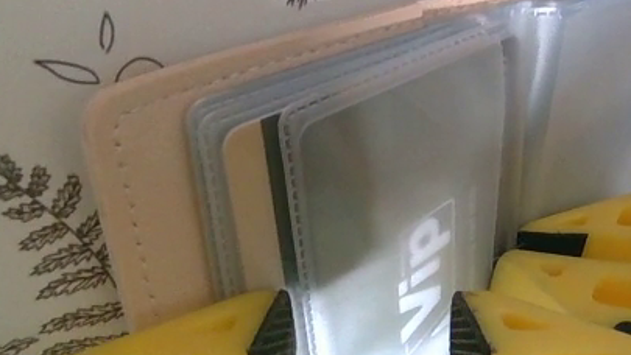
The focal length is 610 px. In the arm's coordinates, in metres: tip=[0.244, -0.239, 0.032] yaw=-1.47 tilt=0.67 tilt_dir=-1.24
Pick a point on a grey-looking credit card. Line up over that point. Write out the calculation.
Grey-looking credit card: at (401, 235)
Where the gripper would land: (336, 290)
Error right in the image ≈ 0.016 m
Error up in the image ≈ 0.004 m
Image right, in the arm's axes = (cos(yaw), sin(yaw)) = (cos(-1.47), sin(-1.47)) = (0.101, -0.995)
Image up, in the arm's axes = (-sin(yaw), cos(yaw)) = (0.995, 0.101)
Move = error right * image right + error up * image up = 0.016 * (0.101, -0.995) + 0.004 * (0.995, 0.101) = (0.006, -0.016) m
New position = tip + move = (0.244, -0.239) + (0.006, -0.016) = (0.250, -0.255) m
Distance to move = sqrt(0.006^2 + (-0.016)^2) = 0.017 m
Lined up to begin with (within 0.02 m)? 0.017 < 0.02, so yes
